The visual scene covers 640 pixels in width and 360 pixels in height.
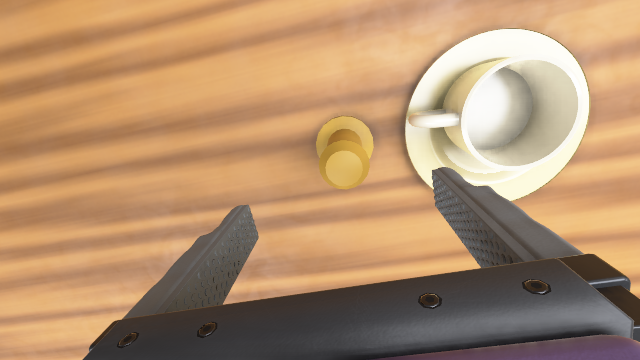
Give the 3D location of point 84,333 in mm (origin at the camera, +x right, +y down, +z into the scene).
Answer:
(-339, 221, 435)

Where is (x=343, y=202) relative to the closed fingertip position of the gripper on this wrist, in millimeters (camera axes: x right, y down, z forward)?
(14, 10, 158)

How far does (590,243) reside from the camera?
33.3 cm

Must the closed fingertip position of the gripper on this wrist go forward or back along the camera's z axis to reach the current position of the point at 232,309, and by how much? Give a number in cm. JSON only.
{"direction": "back", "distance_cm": 11.0}

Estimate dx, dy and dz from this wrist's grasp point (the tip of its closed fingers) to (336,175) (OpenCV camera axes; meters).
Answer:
(0.000, -0.019, 0.043)

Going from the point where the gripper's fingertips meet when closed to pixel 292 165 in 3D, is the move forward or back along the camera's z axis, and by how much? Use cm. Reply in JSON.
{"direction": "forward", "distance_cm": 15.0}

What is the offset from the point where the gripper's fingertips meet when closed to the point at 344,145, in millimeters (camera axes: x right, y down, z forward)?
(6, -41, 42)

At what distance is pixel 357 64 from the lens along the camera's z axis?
0.977ft

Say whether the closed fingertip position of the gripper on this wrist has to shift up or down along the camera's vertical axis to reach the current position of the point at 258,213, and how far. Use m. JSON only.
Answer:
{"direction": "down", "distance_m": 0.024}

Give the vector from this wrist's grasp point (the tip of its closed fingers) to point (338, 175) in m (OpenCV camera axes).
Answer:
(0.002, -0.019, 0.042)

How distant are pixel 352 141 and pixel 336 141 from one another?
0.01 metres

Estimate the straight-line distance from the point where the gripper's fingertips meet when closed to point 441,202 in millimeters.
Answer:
58

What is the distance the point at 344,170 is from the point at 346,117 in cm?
10.0

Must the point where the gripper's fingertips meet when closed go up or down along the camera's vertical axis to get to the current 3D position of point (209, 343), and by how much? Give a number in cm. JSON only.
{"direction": "down", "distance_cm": 2.0}

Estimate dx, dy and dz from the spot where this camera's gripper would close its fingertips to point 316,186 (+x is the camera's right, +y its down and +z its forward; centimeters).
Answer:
(-1.6, -0.8, 15.5)

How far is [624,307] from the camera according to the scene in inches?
2.53

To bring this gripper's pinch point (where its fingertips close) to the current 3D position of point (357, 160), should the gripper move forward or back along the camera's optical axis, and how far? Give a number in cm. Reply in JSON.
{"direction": "forward", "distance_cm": 3.9}

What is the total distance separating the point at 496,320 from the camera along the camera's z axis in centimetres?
5.5

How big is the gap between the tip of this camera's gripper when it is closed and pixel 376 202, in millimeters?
163
